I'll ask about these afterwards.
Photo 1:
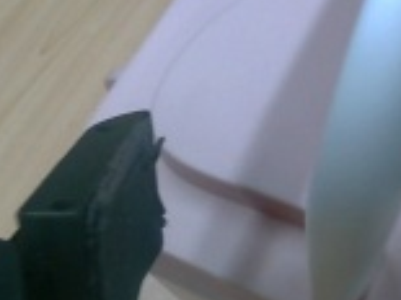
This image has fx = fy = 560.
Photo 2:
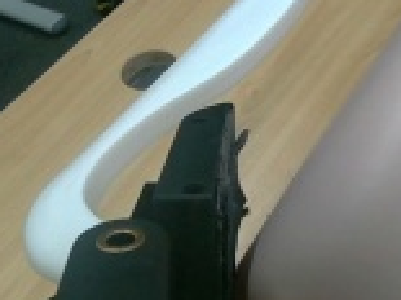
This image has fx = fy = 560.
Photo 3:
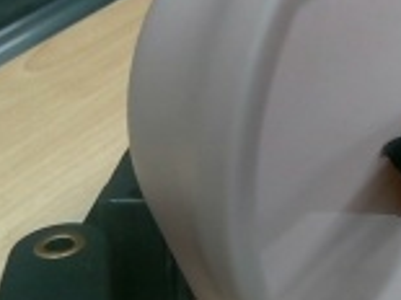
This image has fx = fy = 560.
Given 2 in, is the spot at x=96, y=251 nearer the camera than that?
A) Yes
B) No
B
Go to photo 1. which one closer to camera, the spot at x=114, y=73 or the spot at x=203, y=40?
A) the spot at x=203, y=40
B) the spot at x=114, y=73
A
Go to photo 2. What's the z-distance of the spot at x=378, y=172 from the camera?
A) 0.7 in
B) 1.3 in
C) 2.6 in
C
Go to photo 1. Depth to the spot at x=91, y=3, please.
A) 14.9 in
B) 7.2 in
A
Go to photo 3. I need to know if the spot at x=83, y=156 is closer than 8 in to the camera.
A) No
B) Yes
A
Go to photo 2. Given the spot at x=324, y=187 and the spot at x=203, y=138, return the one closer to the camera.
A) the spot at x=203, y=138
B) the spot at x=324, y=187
B
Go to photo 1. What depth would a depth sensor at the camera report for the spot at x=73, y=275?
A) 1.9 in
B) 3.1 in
B
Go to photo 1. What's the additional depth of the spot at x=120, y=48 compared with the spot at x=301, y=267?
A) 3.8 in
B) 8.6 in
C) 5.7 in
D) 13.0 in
B
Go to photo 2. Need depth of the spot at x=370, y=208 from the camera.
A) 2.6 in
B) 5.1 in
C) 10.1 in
A
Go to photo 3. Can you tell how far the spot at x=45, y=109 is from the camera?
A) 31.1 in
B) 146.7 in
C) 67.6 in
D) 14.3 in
D
